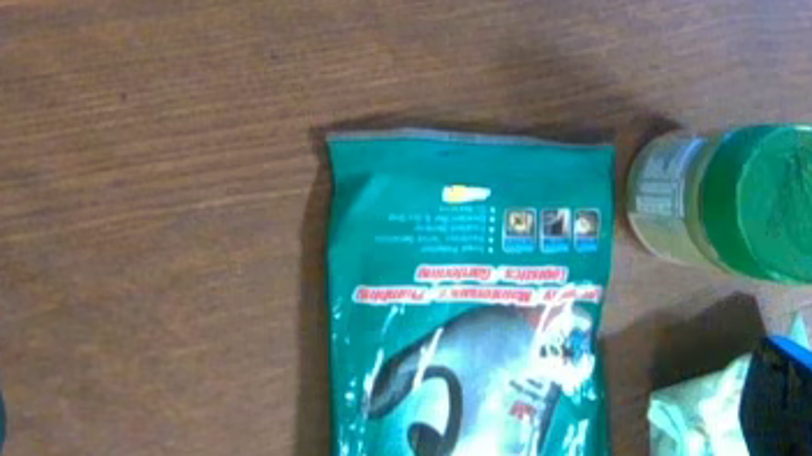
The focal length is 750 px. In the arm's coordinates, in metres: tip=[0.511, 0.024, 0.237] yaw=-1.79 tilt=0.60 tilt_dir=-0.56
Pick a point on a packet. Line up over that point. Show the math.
Packet: pixel (470, 214)
Spot straight below the gripper: (250, 247)
Error right in the image: about 0.097 m
Error up in the image: about 0.015 m
Image right, in the arm's axes = (cos(yaw), sin(yaw)) = (cos(-1.79), sin(-1.79)) = (-0.217, -0.976)
Image up, in the arm's axes = (-sin(yaw), cos(yaw)) = (0.976, -0.217)
Move = error right * image right + error up * image up = 0.097 * (-0.217, -0.976) + 0.015 * (0.976, -0.217) = (-0.006, -0.098) m
Target = tip + move = (0.511, 0.024) + (-0.006, -0.098) = (0.505, -0.074) m
Length of the move = sqrt((-0.006)^2 + (-0.098)^2) = 0.098 m
Lined up before moving (within 0.02 m)? 0.098 >= 0.02, so no
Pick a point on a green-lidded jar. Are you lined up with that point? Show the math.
Green-lidded jar: pixel (748, 197)
Spot straight below the gripper: (250, 247)
Error right in the image: about 0.191 m
Error up in the image: about 0.024 m
Image right, in the arm's axes = (cos(yaw), sin(yaw)) = (cos(-1.79), sin(-1.79)) = (-0.217, -0.976)
Image up, in the arm's axes = (-sin(yaw), cos(yaw)) = (0.976, -0.217)
Move = error right * image right + error up * image up = 0.191 * (-0.217, -0.976) + 0.024 * (0.976, -0.217) = (-0.018, -0.192) m
Target = tip + move = (0.511, 0.024) + (-0.018, -0.192) = (0.493, -0.168) m
Length of the move = sqrt((-0.018)^2 + (-0.192)^2) = 0.193 m
Lined up (within 0.02 m)? 0.193 >= 0.02, so no
